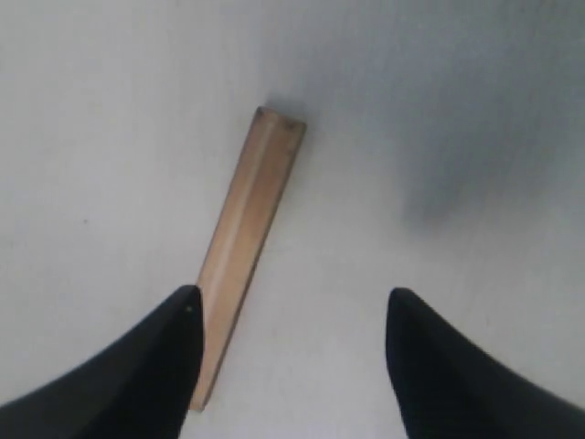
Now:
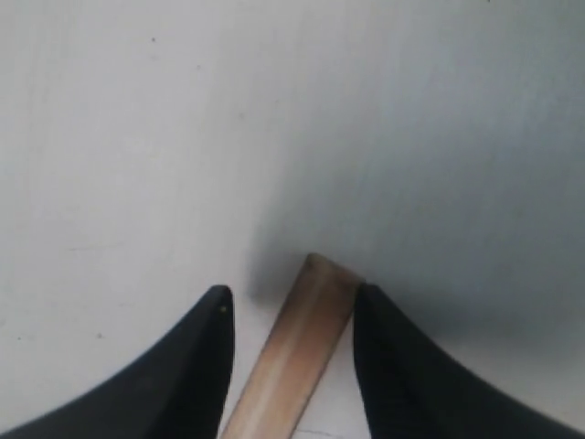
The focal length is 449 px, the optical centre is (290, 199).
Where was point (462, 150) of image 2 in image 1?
[375, 32]
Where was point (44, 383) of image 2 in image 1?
[86, 278]
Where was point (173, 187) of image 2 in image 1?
[167, 102]
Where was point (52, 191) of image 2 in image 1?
[67, 125]
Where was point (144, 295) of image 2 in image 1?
[158, 190]
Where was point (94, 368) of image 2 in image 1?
[127, 254]
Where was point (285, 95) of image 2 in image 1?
[243, 15]
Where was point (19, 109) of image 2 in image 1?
[27, 65]
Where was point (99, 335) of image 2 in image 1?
[126, 229]
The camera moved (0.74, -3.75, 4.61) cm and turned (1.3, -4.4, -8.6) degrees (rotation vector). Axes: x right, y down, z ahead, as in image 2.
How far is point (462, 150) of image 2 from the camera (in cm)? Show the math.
Match in image 1: (375, 32)
Lens distortion: small
Without the rotation = (375, 32) rotated by (-1.3, 4.4, 8.6) degrees = (434, 58)
Disparity in y = 58 - 150 = -92 px
Pixels from centre = 58 - 199 = -141 px
Depth = (focal length * move down - pixels from centre * move ahead) / disparity = (449 * (-3.75) - (-141) * 4.61) / (-92) = (-1683.75 - (-650.01)) / (-92) = -1033.74 / (-92) = 11.2 cm
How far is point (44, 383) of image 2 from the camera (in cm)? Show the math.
Match in image 1: (86, 278)
Lens distortion: small
Without the rotation = (86, 278) rotated by (-1.3, 4.4, 8.6) degrees = (116, 258)
Disparity in y = 258 - 383 = -125 px
Pixels from centre = 258 - 199 = 59 px
Depth = (focal length * move down - pixels from centre * move ahead) / disparity = (449 * (-3.75) - 59 * 4.61) / (-125) = (-1683.75 - 271.99) / (-125) = -1955.74 / (-125) = 15.6 cm
